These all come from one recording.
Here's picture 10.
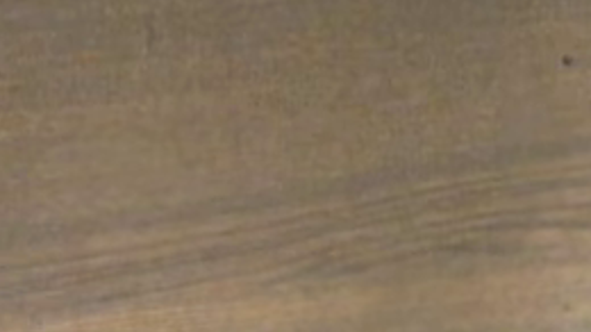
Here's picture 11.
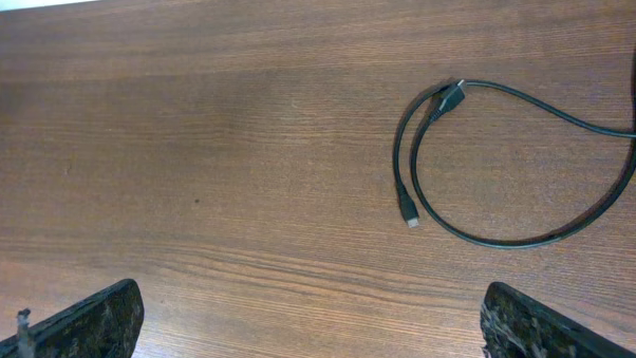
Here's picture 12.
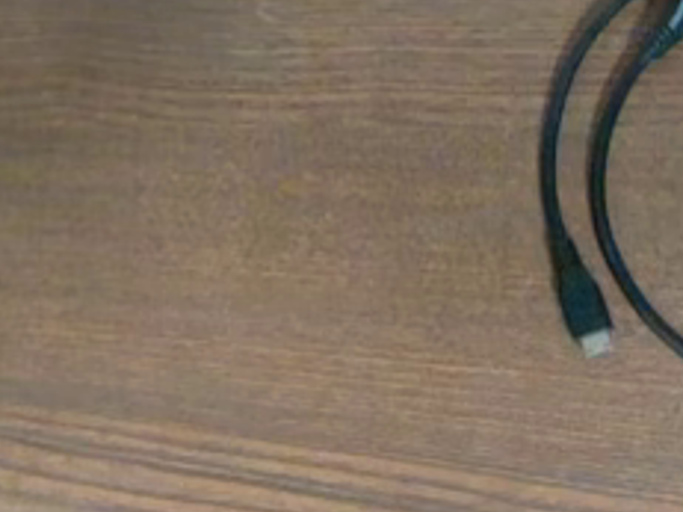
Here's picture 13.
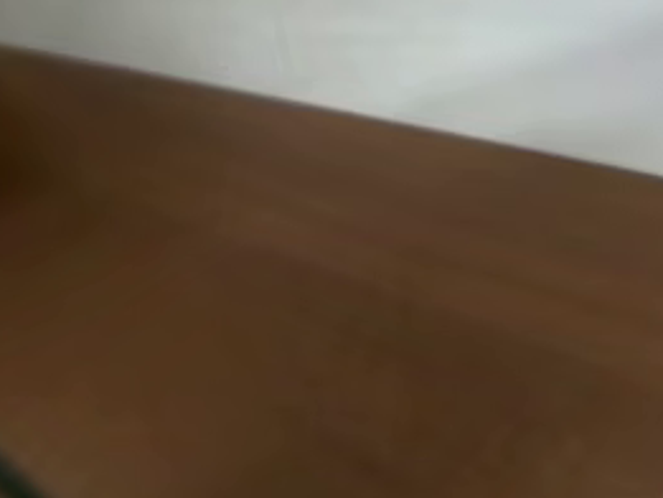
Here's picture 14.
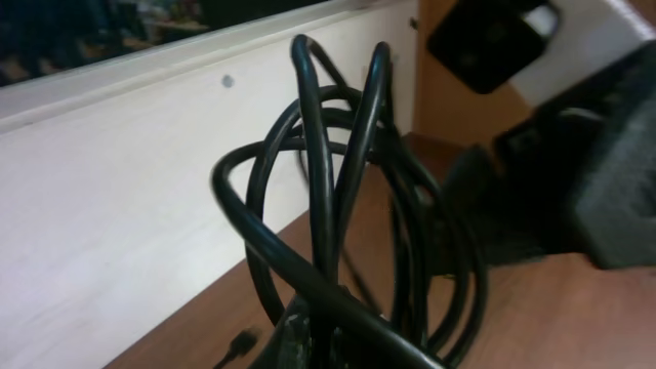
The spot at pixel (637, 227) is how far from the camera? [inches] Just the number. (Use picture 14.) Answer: 2.8
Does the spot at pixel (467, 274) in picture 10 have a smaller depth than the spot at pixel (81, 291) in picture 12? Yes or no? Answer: Yes.
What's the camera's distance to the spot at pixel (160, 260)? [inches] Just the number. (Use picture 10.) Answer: 14.6
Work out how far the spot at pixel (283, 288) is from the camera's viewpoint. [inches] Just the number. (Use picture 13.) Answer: 23.8
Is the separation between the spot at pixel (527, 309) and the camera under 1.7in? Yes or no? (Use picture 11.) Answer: No.
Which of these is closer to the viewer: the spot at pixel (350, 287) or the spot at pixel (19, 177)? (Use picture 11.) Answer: spot at pixel (350, 287)
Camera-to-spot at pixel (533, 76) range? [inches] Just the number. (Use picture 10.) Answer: 14.9
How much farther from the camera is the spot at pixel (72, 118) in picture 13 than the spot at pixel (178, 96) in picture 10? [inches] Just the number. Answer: 18.6
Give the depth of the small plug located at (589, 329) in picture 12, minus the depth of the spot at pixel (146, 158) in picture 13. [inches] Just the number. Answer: -15.8
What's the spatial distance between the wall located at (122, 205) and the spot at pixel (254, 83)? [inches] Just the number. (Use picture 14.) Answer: 10.3
